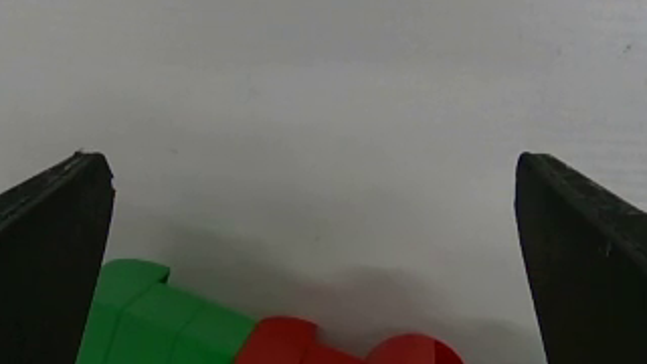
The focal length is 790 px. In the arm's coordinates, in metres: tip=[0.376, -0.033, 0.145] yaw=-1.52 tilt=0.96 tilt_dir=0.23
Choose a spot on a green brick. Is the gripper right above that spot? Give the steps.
Green brick: pixel (207, 346)
Going straight down, the gripper lands at: (412, 149)
Offset right in the image ≈ -0.057 m
Offset up in the image ≈ -0.059 m
Image right, in the arm's axes = (cos(yaw), sin(yaw)) = (cos(-1.52), sin(-1.52)) = (0.051, -0.999)
Image up, in the arm's axes = (-sin(yaw), cos(yaw)) = (0.999, 0.051)
Move = offset right × image right + offset up × image up = -0.057 × (0.051, -0.999) + (-0.059) × (0.999, 0.051) = (-0.062, 0.054) m
New position = tip + move = (0.376, -0.033) + (-0.062, 0.054) = (0.314, 0.021) m
Distance to move = √((-0.062)² + 0.054²) = 0.082 m
Lined up (within 0.02 m)? 0.082 ≥ 0.02, so no
